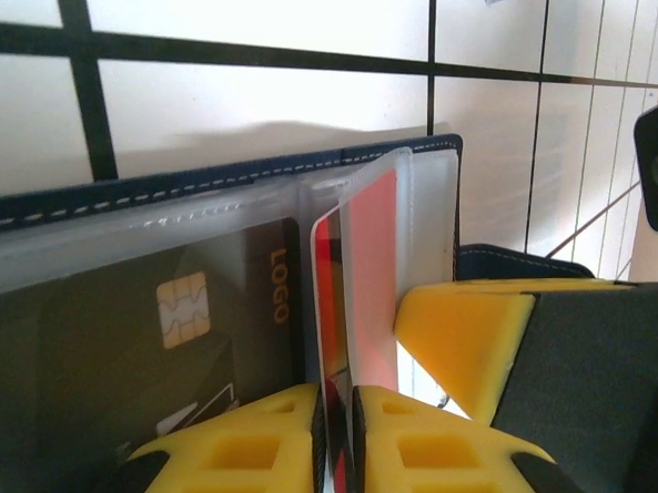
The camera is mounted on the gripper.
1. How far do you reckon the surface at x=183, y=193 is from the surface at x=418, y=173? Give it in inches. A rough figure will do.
About 3in, straight-line.
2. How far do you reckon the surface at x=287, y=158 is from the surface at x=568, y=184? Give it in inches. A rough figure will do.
About 9in, straight-line.
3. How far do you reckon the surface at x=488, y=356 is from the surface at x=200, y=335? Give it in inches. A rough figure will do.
About 3in, straight-line.
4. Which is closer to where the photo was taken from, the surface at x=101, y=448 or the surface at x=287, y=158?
The surface at x=101, y=448, I think.
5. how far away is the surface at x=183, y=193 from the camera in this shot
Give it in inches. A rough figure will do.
3in or so.
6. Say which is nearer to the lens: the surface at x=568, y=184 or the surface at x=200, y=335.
the surface at x=200, y=335
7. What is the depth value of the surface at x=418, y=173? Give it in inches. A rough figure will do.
5in.
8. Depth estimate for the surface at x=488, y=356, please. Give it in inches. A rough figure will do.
Depth: 4in.
